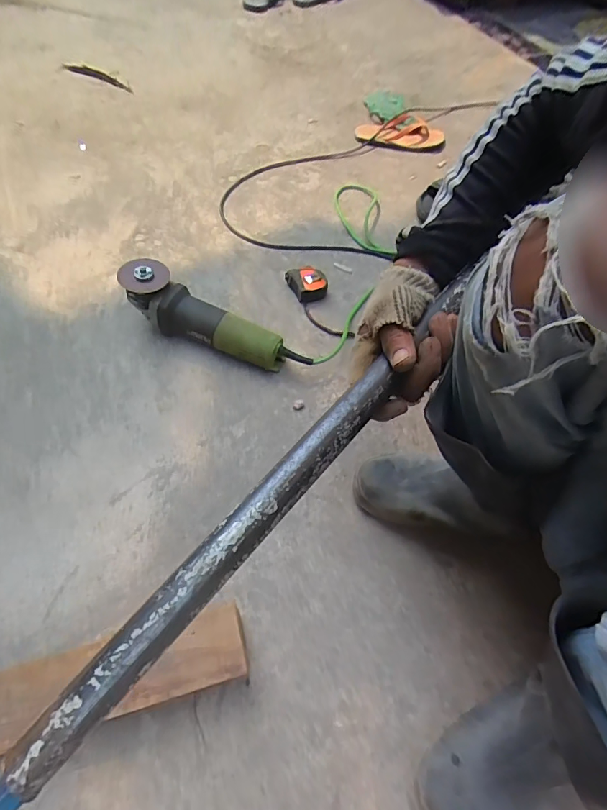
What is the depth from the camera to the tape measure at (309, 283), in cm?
82.0
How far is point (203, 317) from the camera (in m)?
0.69
